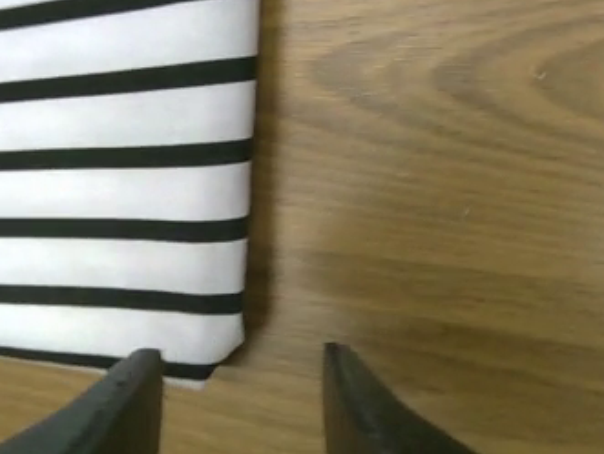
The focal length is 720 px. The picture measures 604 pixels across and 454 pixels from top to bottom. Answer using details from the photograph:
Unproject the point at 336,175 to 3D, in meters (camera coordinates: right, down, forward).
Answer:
(0.008, -0.012, 0.177)

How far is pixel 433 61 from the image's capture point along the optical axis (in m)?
0.16

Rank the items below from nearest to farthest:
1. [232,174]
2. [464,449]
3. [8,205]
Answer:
1. [464,449]
2. [232,174]
3. [8,205]

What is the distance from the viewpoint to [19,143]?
0.645ft

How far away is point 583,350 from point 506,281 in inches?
0.90

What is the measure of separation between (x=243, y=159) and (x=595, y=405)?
100 millimetres

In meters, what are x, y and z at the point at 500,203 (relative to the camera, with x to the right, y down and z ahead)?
(0.044, -0.005, 0.164)

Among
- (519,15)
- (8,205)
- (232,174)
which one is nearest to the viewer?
(519,15)

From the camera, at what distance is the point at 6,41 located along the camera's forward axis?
0.19m

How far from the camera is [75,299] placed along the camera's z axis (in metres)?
0.20

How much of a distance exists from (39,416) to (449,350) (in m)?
0.14

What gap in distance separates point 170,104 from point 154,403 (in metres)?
0.08

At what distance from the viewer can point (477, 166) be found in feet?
0.54

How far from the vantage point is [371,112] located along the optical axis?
0.561 ft

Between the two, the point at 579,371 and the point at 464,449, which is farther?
the point at 579,371

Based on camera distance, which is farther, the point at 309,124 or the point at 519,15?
the point at 309,124

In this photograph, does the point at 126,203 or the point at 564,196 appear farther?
the point at 126,203

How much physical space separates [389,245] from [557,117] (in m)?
0.05

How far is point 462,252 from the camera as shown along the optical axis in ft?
0.56

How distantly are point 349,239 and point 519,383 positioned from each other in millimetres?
53

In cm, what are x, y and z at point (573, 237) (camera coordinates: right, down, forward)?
(5.9, 0.3, 16.0)

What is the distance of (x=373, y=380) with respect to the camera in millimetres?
119

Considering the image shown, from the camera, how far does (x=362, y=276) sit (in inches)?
7.06
